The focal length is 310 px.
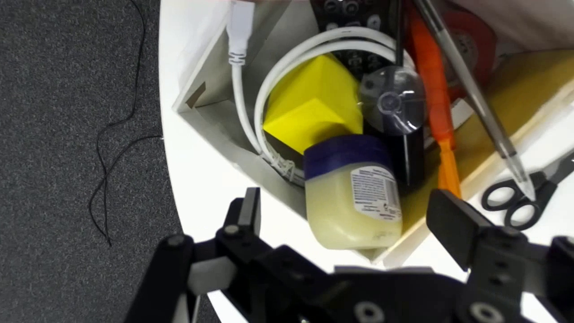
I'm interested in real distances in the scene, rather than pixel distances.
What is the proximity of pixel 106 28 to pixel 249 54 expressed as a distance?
1.07 m

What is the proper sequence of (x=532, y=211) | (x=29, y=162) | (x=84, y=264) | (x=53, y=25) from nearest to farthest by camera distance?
(x=532, y=211) < (x=53, y=25) < (x=29, y=162) < (x=84, y=264)

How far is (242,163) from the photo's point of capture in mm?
216

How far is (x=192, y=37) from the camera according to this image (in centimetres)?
28.7

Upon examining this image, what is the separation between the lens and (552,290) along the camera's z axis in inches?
4.03

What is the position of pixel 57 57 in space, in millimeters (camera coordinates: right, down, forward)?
(-840, -388, 1146)

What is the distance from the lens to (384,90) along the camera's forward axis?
19.9 centimetres

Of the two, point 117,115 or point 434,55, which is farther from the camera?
point 117,115

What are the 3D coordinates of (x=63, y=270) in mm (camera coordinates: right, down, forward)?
(-1045, 524, 1469)

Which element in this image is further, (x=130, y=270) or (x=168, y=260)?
(x=130, y=270)

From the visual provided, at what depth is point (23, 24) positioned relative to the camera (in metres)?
1.14

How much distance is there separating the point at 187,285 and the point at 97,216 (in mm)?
1479

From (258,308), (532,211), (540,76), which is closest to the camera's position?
(258,308)

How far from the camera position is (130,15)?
1.05 meters

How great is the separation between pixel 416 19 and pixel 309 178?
136 millimetres

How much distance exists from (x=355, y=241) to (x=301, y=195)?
67 mm

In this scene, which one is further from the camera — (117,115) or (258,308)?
(117,115)

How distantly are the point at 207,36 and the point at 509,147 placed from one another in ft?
0.63

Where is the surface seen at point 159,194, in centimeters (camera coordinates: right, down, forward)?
(-49.4, 13.3, 123.9)

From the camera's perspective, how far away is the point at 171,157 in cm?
33.0

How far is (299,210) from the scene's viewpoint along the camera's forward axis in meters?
0.22

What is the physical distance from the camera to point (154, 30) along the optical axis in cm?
104.8

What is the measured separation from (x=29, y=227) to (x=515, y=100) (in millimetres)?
1840
